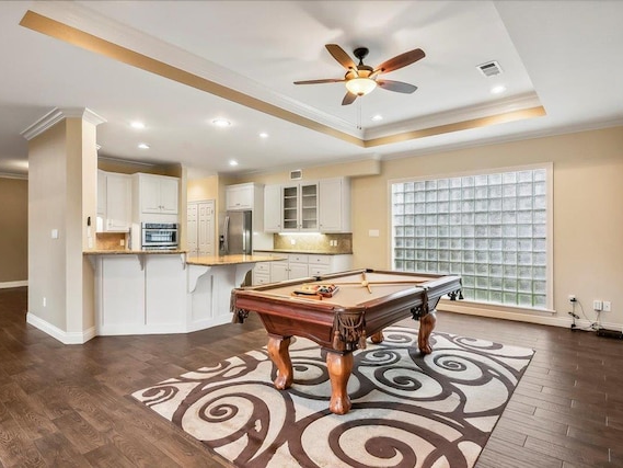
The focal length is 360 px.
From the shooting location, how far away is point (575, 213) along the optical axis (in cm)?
466

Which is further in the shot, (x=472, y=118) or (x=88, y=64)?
(x=472, y=118)

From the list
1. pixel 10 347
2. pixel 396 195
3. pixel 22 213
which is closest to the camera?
pixel 10 347

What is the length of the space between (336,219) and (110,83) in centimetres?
437

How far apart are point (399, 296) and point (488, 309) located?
11.3ft

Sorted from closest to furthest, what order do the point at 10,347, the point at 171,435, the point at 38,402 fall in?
the point at 171,435, the point at 38,402, the point at 10,347

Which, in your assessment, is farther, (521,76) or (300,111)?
(300,111)

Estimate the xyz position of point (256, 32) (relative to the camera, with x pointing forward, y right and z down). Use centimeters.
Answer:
(287, -43, -160)

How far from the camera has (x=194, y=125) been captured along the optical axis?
4648 millimetres

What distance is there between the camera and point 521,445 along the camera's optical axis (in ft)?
7.00

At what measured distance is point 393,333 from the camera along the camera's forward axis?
4.42 meters

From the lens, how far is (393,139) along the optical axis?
18.2ft

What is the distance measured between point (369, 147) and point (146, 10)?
3.87m

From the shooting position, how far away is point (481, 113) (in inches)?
183

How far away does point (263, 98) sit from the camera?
4.08 m

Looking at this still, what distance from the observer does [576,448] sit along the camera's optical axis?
2.09m

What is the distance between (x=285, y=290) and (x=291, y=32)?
209 centimetres

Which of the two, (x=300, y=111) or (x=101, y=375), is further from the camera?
(x=300, y=111)

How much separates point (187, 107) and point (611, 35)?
3.78 meters

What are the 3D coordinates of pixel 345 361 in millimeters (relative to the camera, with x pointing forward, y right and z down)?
(2494, 237, 880)

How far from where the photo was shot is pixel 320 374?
3189mm

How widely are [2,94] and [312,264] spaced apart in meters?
4.85

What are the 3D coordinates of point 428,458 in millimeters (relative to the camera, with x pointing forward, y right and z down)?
(1991, 652, 1247)
